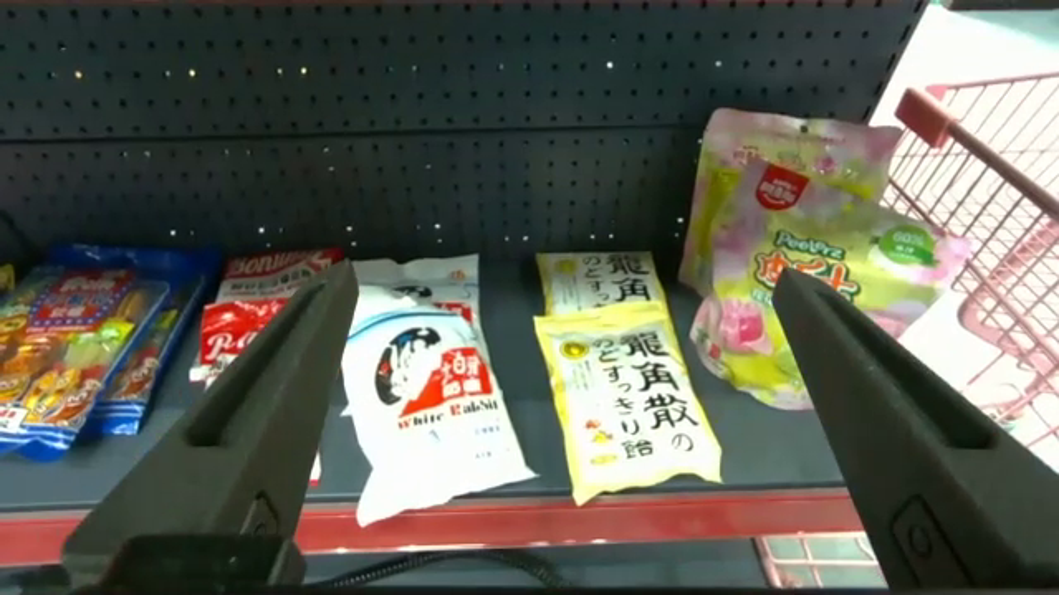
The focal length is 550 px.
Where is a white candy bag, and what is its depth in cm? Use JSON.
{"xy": [432, 422], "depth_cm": 42.3}
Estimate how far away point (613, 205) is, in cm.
57.5
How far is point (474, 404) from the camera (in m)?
0.434
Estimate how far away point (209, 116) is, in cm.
49.2
